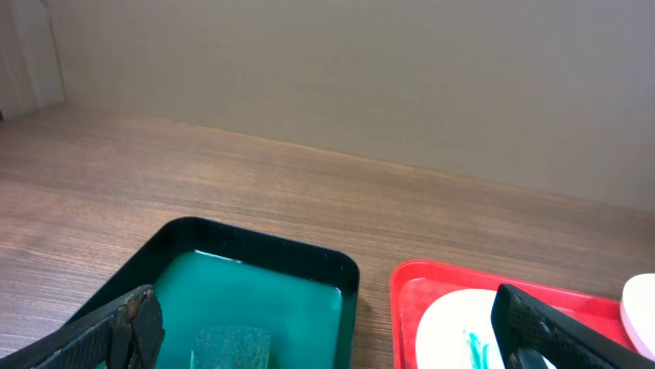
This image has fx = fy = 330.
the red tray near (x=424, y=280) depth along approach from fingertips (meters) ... 0.205
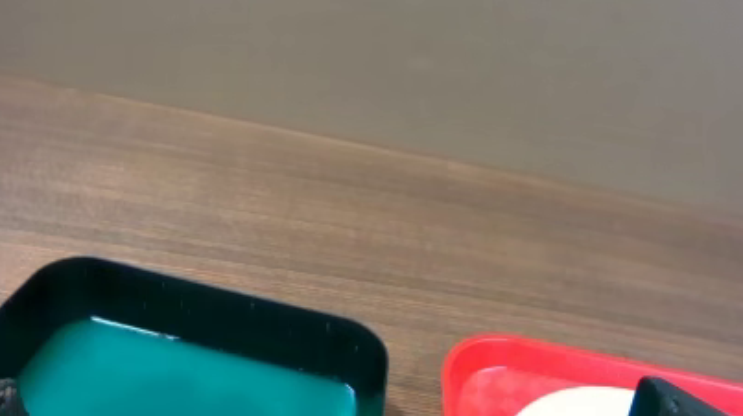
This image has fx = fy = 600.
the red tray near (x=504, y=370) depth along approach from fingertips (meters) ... 0.205
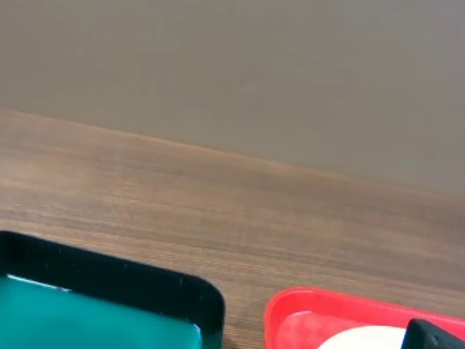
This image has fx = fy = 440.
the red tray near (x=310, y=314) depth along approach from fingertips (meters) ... 0.205
